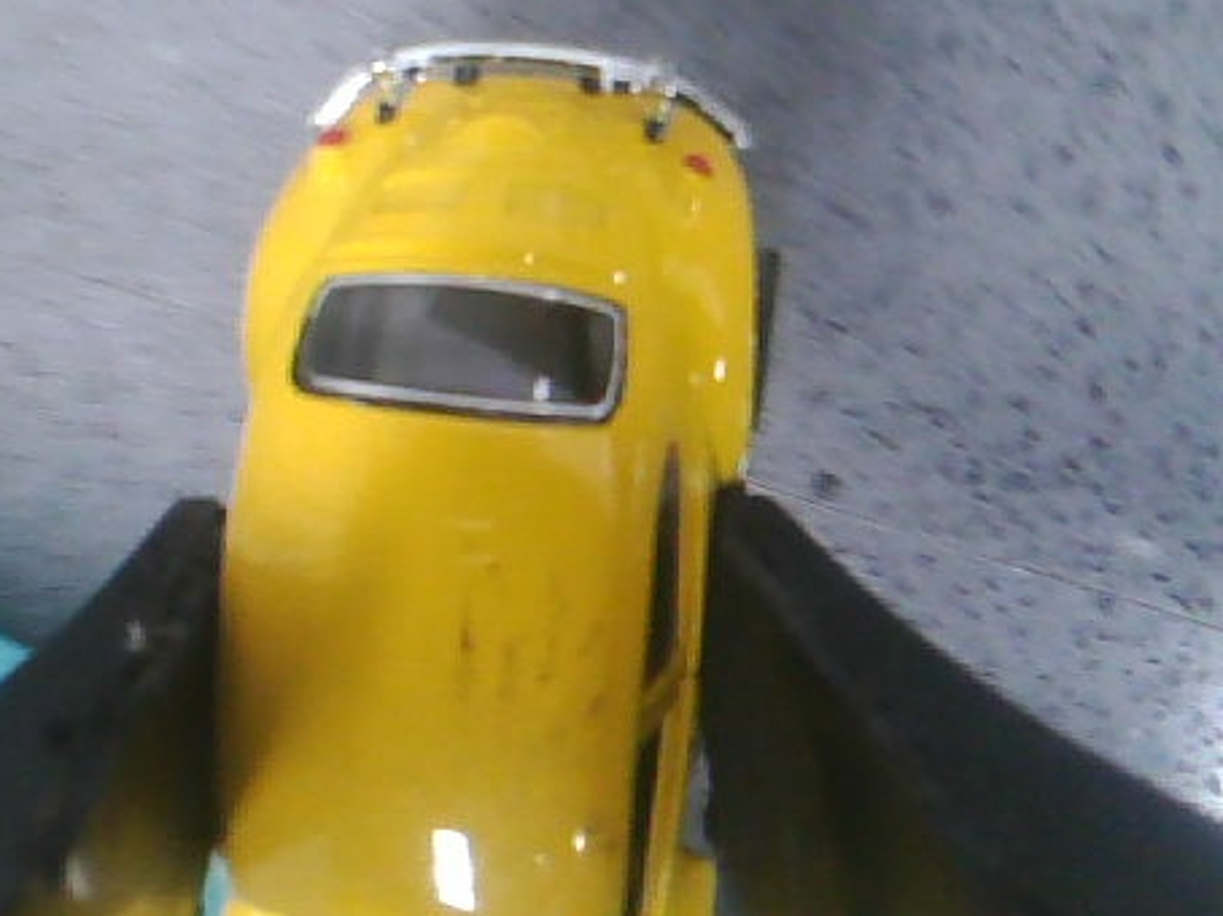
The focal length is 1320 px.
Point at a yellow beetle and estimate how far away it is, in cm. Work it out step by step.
Location: (502, 284)
Edges: (232, 502), (708, 539)
Size in pixels = √((708 - 232)² + (539 - 502)²) = 477 px
Actual size ≈ 3.8 cm
Distance from the camera = focal length × actual size / size in pixels = 1320 × 3.8 / 477 = 10.5 cm
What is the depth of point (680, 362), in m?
0.106
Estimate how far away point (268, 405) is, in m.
0.104
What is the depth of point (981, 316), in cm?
20.5
